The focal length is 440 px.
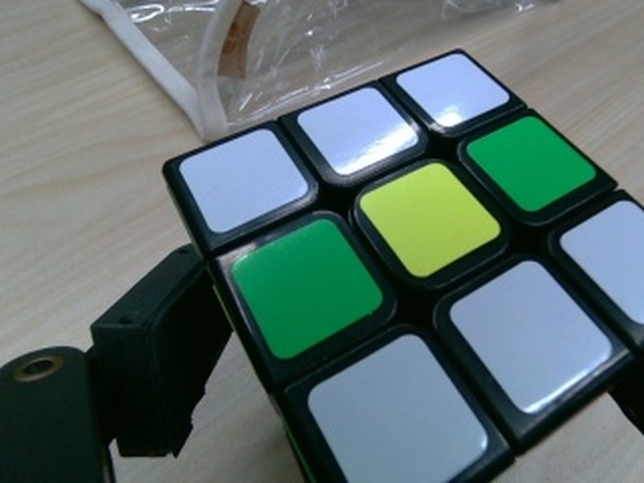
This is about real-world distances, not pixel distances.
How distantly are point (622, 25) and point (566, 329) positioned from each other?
0.295m

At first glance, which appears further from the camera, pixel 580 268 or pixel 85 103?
pixel 85 103

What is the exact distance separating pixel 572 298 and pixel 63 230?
0.543ft

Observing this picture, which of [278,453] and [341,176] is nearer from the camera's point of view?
[341,176]

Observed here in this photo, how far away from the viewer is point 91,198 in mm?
172

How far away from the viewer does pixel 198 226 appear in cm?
7.0

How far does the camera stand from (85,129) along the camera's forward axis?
0.638ft

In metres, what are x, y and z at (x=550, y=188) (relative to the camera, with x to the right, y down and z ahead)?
(0.038, -0.009, 0.068)

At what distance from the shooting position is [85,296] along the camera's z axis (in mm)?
148

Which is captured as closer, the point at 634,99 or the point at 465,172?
the point at 465,172

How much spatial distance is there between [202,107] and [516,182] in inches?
5.80

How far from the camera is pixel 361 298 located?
0.203 ft

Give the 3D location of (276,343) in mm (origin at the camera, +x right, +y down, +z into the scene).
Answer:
(-6, 14, 59)

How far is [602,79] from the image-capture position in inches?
8.75

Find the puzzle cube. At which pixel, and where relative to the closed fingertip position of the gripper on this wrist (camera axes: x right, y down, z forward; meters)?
(437, 272), offset (-0.003, -0.002, -0.048)

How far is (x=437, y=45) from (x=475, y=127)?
18.7cm

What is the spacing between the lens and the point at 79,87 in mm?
211

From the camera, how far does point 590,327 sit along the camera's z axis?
58 mm
